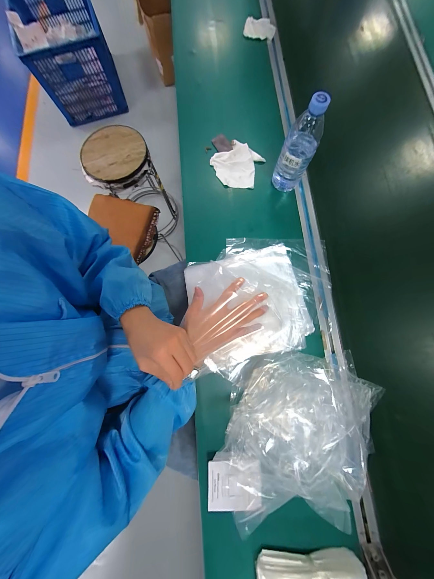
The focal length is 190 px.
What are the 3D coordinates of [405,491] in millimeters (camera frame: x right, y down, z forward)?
(617, 661, 640)

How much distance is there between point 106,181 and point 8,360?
34.19 inches

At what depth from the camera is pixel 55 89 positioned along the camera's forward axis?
1.200 metres

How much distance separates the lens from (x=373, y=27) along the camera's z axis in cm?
99.6

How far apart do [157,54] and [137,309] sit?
192.3 centimetres

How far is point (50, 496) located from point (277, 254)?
520 millimetres

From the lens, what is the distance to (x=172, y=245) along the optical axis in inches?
49.65

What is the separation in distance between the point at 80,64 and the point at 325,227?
182.9cm

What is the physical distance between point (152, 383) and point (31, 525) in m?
0.181

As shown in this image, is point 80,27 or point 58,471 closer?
point 58,471

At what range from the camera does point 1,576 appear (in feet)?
0.546

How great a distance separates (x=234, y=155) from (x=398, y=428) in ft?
3.842

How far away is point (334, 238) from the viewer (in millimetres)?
1376

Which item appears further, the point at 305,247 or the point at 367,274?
the point at 367,274

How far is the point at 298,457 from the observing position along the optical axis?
377mm

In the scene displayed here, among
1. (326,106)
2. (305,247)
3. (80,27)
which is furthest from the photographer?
(80,27)

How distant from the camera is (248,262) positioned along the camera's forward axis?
0.469 meters

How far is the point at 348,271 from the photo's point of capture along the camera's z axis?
129.4 cm

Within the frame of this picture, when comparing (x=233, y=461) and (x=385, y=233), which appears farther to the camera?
(x=385, y=233)

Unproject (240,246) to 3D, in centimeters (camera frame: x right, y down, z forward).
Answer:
(5.9, -10.8, 48.4)

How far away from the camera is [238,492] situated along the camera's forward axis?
1.192 feet

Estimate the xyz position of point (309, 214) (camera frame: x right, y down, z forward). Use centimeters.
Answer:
(24.4, -20.0, 51.3)

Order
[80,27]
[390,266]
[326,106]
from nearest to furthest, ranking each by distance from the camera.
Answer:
[326,106] → [390,266] → [80,27]
